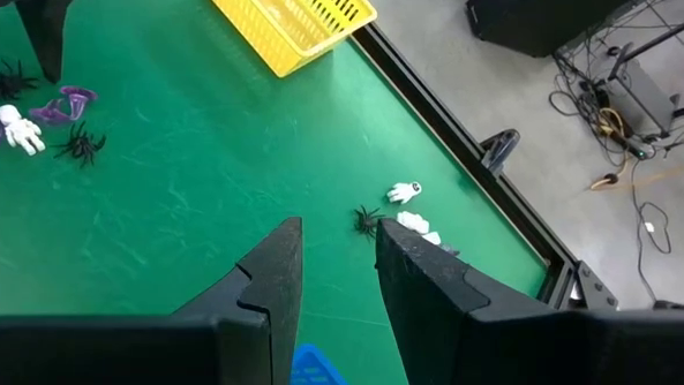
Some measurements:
<question>In gripper terms, how much left/right and up/down until the tool tip points at the black spider @ 13,83, in inches? Use a full sentence.</question>
<answer>To aim the arm at the black spider @ 13,83, jog it 8.5 inches left and 1.0 inches up.</answer>
<question>How far does the hand need to go straight ahead to be even with the black spider @ 13,83, in inches? Use a full sentence.</question>
<answer>The gripper's remaining advance to be level with the black spider @ 13,83 is 6.5 inches.</answer>
